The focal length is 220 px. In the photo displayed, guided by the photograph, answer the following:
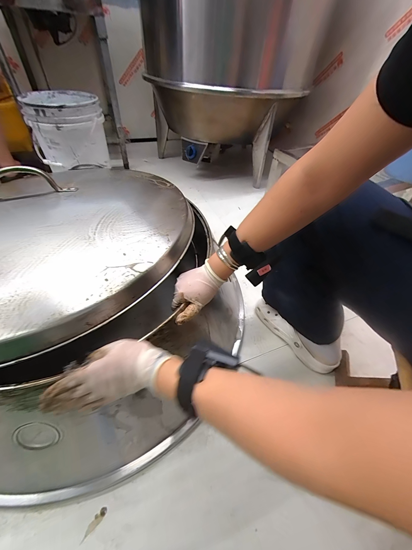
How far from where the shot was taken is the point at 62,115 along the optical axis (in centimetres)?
80.5

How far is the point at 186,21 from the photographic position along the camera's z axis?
90.7cm

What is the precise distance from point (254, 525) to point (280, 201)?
0.545 m

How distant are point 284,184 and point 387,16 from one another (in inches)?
46.05

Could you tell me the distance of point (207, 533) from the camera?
1.253 feet

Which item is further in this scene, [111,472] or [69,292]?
[111,472]

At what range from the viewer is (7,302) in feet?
1.025

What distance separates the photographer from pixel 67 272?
344 mm

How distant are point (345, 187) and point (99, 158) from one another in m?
1.033

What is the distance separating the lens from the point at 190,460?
0.443 metres

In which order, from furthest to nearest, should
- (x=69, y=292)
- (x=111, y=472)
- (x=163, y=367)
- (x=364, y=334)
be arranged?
(x=364, y=334) → (x=111, y=472) → (x=69, y=292) → (x=163, y=367)

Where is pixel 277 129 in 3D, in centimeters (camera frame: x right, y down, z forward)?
(40.1, -81.7, 126.4)

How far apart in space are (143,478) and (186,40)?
146.8cm

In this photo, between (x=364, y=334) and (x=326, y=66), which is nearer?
(x=364, y=334)

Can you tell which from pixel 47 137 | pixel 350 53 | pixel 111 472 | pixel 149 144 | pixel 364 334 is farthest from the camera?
pixel 149 144

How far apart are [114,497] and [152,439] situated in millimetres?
106

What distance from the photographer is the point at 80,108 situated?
826mm

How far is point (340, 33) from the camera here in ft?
3.175

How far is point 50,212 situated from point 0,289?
0.164m

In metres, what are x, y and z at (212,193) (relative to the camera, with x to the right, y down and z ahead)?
(0.033, -0.415, 1.145)

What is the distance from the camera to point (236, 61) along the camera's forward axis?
3.201ft

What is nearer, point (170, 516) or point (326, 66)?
point (170, 516)

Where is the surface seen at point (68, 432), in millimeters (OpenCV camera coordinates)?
(-214, 245, 349)
